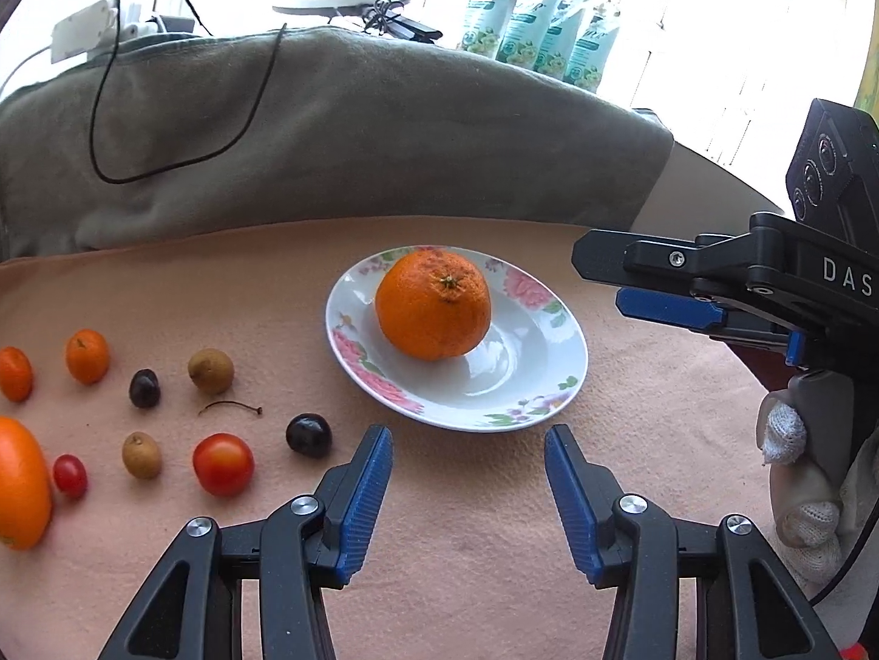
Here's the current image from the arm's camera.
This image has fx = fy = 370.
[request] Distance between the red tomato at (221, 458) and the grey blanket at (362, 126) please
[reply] They're about 263 mm apart.
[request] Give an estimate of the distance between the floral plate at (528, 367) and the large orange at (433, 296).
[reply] The distance is about 85 mm.
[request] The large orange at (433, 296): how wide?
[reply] About 73 mm.
